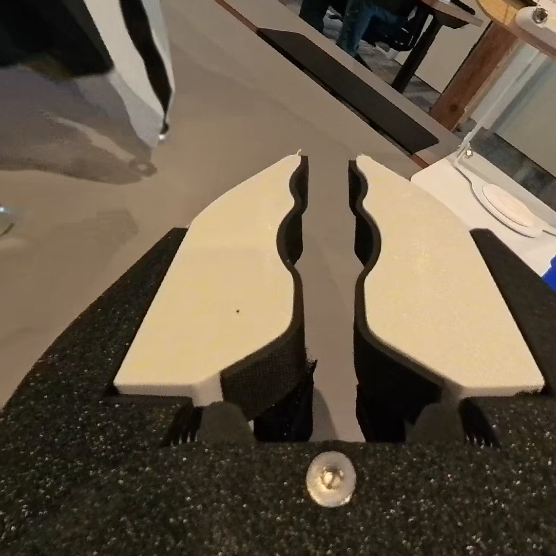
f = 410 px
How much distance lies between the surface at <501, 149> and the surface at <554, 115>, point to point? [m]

Roughly 0.536 m in a straight line.

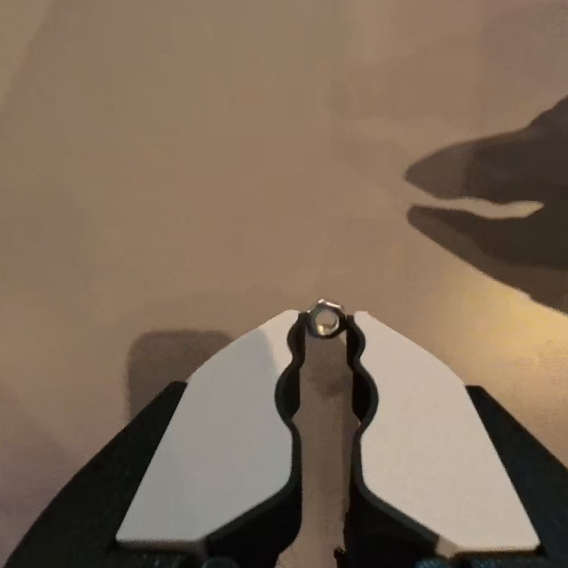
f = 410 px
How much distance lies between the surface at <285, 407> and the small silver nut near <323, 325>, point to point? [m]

Roughly 0.055 m in a straight line.

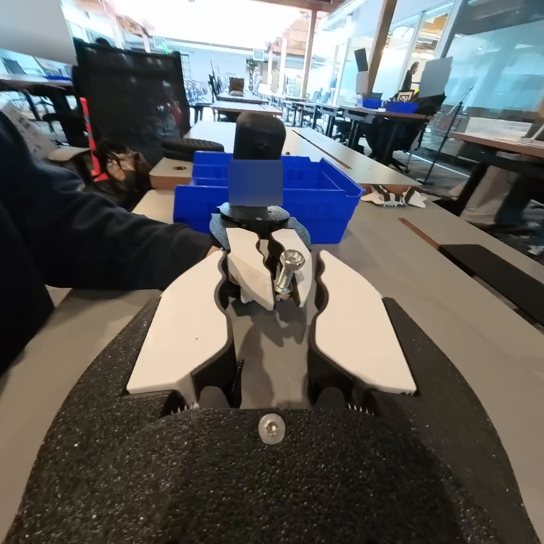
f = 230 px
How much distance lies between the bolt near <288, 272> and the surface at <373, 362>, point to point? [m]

Roughly 0.084 m in a straight line.

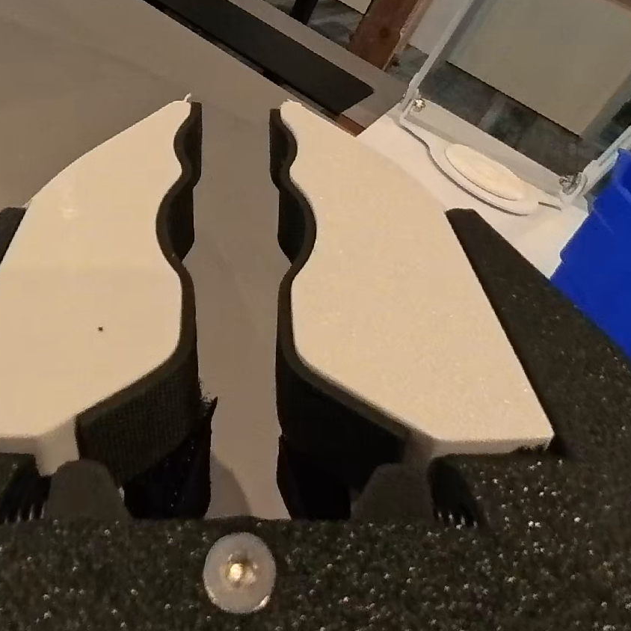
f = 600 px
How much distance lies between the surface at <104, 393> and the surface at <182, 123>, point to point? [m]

Roughly 0.059 m in a straight line.

